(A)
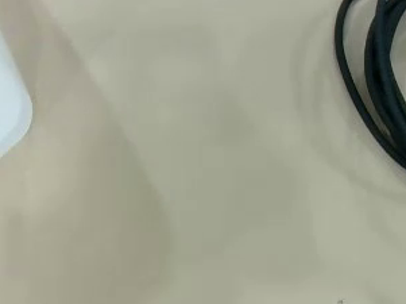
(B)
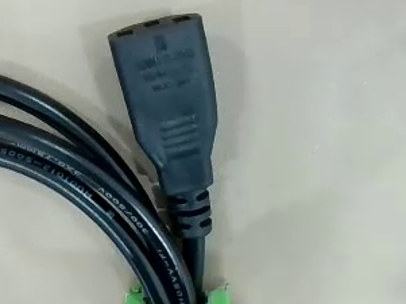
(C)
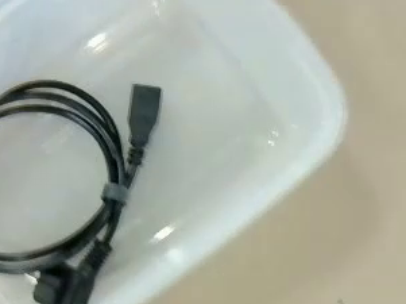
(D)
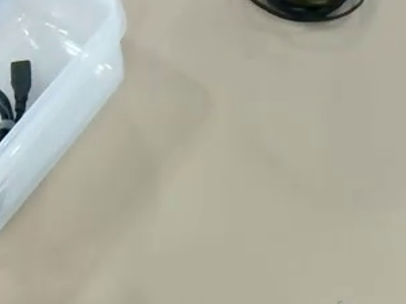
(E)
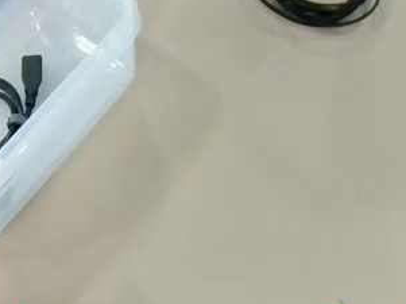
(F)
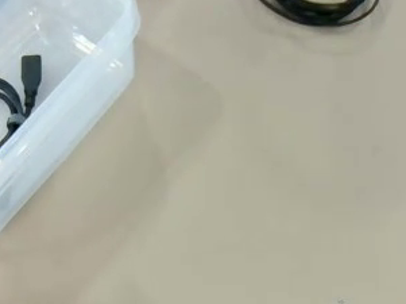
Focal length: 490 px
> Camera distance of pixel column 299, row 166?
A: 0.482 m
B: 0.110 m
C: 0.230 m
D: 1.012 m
A
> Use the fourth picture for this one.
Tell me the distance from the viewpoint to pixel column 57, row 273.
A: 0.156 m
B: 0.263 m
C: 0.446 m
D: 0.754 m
C
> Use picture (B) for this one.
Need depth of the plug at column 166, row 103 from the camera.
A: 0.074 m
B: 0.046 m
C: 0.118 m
C
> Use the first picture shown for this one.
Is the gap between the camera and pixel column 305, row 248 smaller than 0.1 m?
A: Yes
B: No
B
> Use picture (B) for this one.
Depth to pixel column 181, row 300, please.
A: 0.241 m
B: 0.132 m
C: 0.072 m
B
